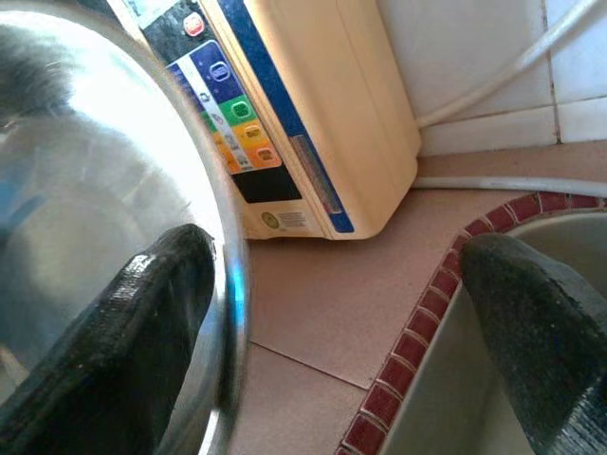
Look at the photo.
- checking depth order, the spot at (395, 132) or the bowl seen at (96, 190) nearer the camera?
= bowl seen at (96, 190)
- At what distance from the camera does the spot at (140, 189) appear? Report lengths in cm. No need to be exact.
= 13
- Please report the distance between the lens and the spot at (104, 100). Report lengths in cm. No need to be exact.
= 12
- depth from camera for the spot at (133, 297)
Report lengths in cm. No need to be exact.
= 7
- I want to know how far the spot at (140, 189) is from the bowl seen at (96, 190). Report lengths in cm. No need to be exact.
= 2
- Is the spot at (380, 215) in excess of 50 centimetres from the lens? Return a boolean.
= False
